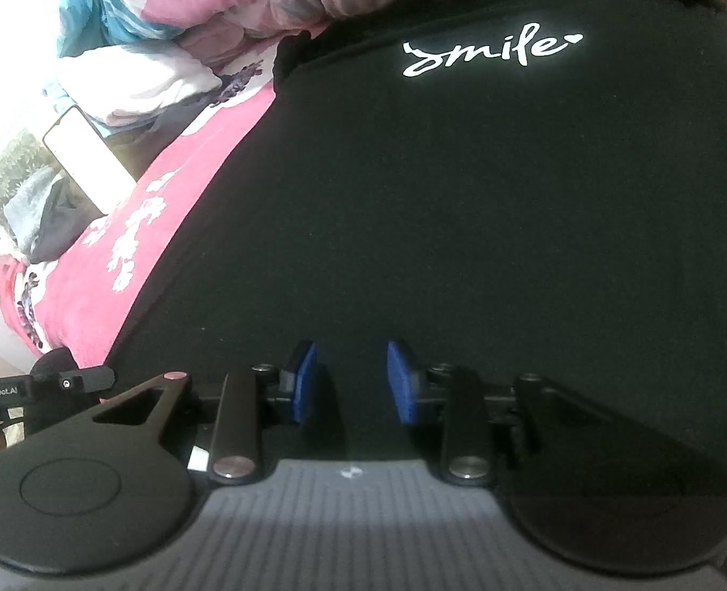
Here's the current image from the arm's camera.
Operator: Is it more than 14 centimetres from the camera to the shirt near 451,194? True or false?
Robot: true
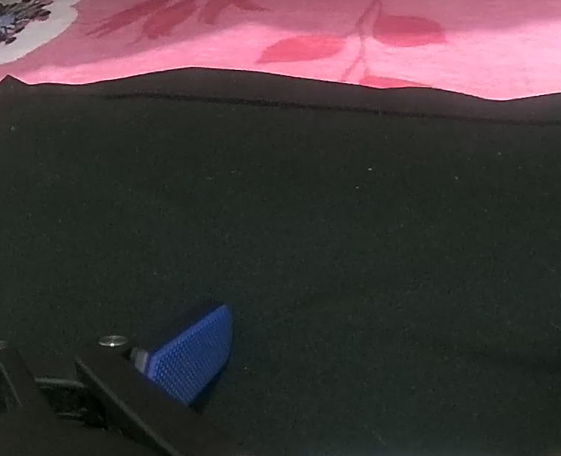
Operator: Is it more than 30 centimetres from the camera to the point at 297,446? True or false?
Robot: false
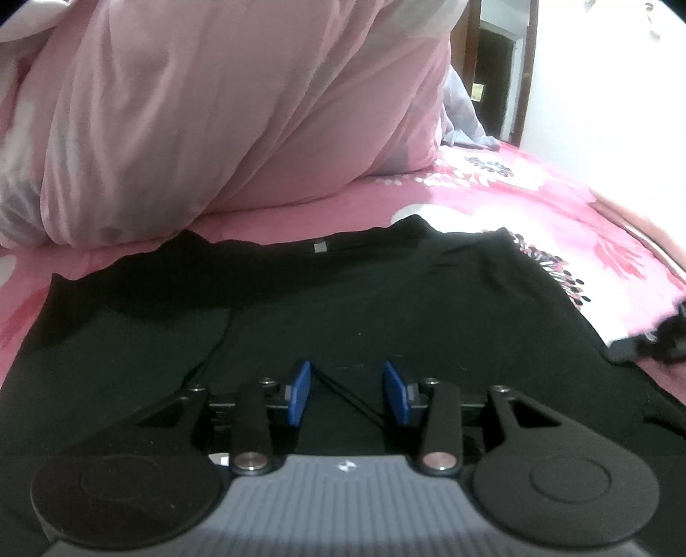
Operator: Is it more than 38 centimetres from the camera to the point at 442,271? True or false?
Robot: false
